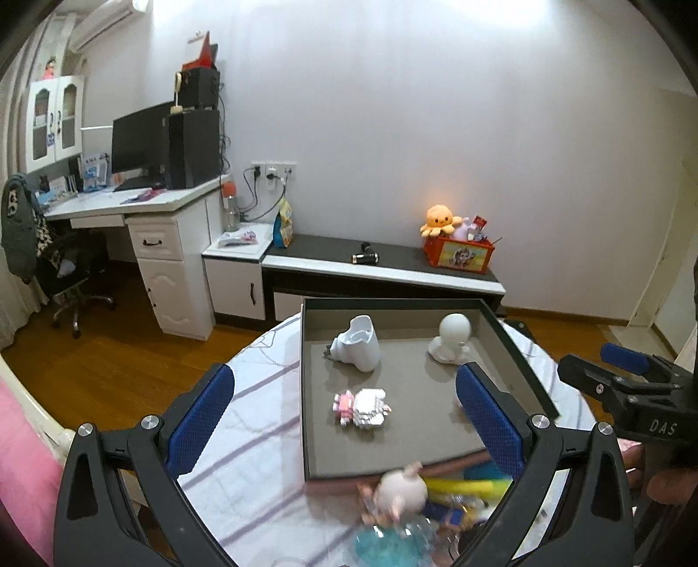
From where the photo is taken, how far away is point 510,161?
1.132 meters

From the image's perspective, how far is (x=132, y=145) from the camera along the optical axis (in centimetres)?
100.4

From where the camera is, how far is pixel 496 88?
93.1 centimetres

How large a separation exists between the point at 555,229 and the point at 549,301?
582 millimetres

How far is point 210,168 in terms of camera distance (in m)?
1.116

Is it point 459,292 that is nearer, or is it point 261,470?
point 261,470

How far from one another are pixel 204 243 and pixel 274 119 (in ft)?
2.281

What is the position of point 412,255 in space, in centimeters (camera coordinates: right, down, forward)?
(35.6, -15.8, 133.7)

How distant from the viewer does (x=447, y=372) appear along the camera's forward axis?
32.8cm

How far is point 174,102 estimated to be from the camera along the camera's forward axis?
827 mm

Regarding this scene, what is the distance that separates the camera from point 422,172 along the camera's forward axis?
1.229 meters

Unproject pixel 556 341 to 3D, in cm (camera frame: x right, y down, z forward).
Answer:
(151.6, 39.0, 143.4)

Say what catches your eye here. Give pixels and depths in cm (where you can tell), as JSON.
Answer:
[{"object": "low black-and-white cabinet", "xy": [384, 271], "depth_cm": 117.1}, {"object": "striped white cloth", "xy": [258, 457], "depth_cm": 21.3}, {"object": "white desk", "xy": [144, 227], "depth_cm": 87.3}, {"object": "orange octopus", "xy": [440, 218], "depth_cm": 118.3}, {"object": "white adapter-like shell", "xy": [357, 342]}, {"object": "dark-rimmed tray", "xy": [518, 362], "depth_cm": 28.7}]

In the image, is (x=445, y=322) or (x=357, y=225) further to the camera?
(x=357, y=225)

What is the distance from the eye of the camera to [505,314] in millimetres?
1209

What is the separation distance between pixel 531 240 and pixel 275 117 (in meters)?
1.618

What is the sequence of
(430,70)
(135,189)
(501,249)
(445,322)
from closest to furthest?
1. (445,322)
2. (430,70)
3. (135,189)
4. (501,249)

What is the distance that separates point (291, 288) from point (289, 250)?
0.627 ft
